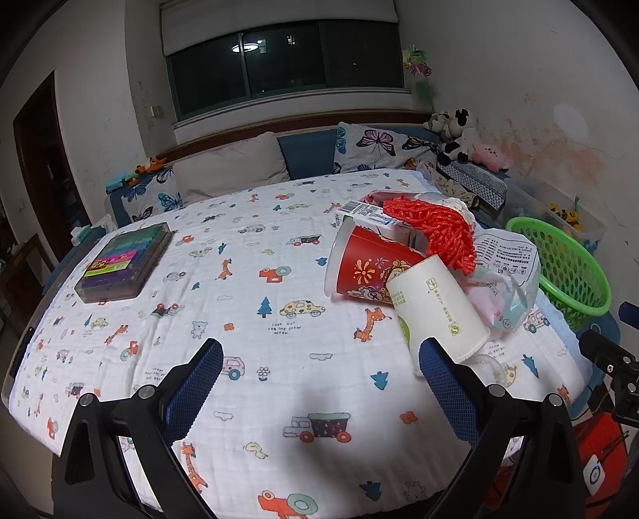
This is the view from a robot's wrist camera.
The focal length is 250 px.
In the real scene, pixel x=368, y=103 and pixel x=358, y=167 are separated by 40 inches, point to point.
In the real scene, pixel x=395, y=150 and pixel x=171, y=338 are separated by 52 inches, point to point.
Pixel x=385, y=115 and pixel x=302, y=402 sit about 70 inches from each other.
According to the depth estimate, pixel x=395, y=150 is 46 inches from the camera.
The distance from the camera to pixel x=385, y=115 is 56 inches.
